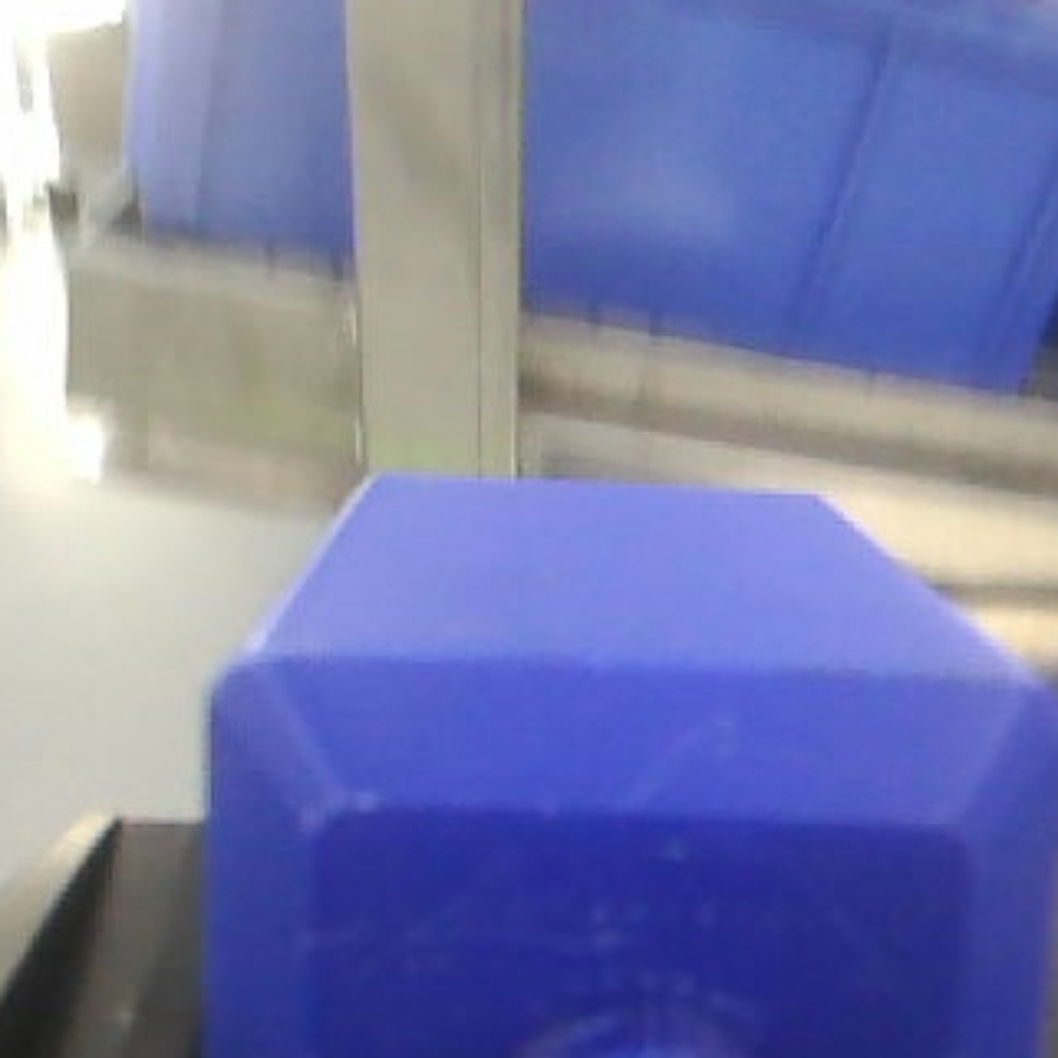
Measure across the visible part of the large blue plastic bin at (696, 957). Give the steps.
True size ~ 4.2 cm
Endpoints: (209, 945), (1046, 967)
Apparent size = sqrt((1046 - 209)**2 + (967 - 945)**2) = 837 px
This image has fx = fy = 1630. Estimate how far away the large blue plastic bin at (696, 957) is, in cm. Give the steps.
Distance from the camera = focal length * true size / apparent size = 1630 * 4.2 / 837 = 8.2 cm
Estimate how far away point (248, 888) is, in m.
0.081
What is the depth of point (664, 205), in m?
0.751
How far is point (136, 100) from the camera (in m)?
0.691
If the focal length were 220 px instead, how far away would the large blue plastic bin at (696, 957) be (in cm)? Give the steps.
Distance from the camera = focal length * true size / apparent size = 220 * 4.2 / 837 = 1.1 cm
